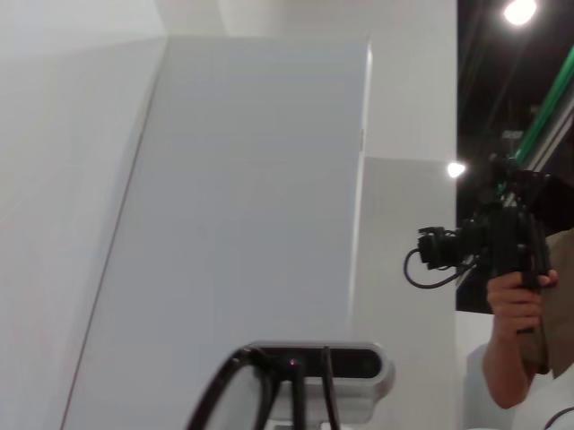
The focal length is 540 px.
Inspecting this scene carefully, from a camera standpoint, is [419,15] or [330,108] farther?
[419,15]

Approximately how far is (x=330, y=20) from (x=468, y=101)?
2.34 metres

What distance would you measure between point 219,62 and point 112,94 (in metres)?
0.23

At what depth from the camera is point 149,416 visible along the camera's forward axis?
29.60 inches

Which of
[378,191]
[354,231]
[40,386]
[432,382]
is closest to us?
[40,386]

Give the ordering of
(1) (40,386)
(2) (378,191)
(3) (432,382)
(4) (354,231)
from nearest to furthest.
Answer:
(1) (40,386), (4) (354,231), (3) (432,382), (2) (378,191)

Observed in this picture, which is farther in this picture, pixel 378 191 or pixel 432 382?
pixel 378 191

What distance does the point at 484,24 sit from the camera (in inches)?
139.31

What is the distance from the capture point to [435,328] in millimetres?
1712

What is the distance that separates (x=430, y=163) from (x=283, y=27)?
846 millimetres

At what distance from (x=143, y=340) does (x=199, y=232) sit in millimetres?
181

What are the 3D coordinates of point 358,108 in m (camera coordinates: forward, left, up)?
(0.919, -0.130, 0.183)

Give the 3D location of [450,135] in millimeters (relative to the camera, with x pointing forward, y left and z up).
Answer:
(1976, -610, 295)

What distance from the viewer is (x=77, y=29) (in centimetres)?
73.8

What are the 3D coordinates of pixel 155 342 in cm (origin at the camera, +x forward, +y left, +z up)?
(79.1, 18.1, -18.1)

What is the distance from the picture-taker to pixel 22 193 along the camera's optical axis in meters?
0.64

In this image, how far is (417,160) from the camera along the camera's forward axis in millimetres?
1952

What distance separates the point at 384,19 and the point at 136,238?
5.648 ft

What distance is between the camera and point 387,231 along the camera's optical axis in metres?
1.86

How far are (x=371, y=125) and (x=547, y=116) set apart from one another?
1.42 metres

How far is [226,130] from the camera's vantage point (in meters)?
0.93

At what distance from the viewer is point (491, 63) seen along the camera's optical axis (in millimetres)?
3812

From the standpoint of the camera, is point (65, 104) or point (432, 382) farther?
point (432, 382)
